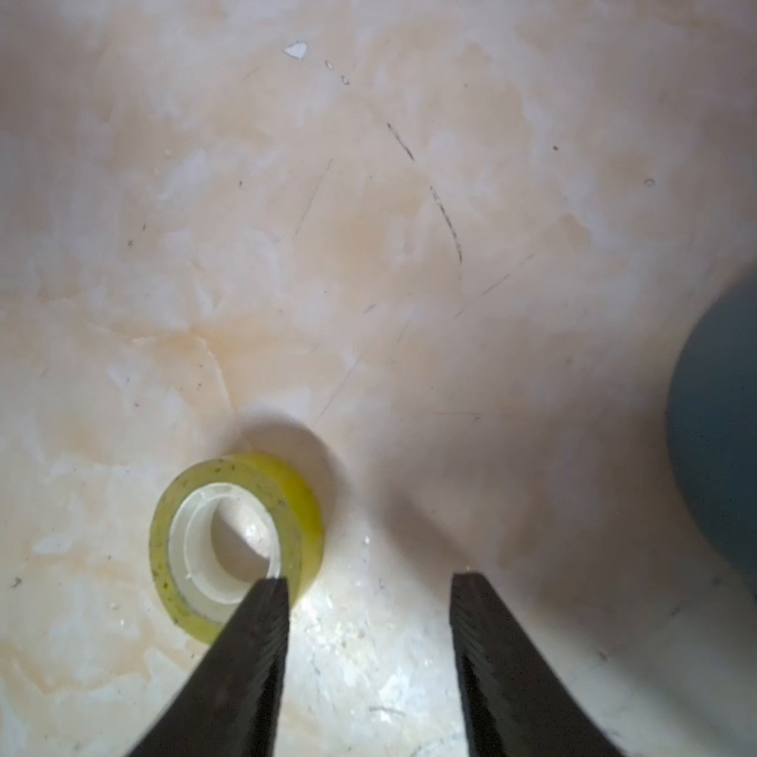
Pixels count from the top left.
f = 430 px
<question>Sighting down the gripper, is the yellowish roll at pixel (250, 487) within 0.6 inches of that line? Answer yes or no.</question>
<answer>no</answer>
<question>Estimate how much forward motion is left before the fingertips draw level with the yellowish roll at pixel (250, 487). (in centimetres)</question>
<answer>3.1 centimetres</answer>
